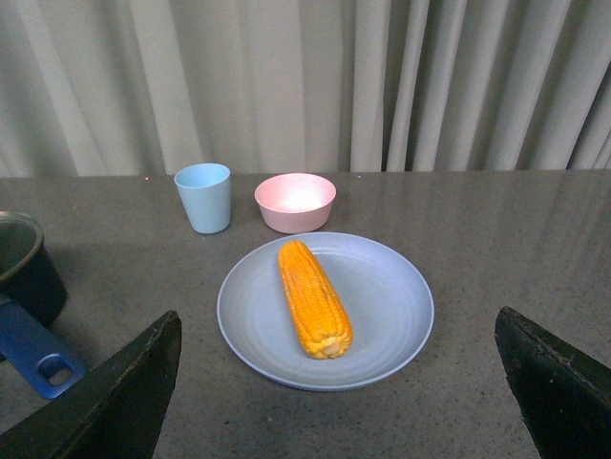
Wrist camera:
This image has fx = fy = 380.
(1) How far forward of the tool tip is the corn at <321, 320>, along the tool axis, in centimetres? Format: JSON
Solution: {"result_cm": 18.7}
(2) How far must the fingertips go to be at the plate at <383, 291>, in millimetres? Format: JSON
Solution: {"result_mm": 352}
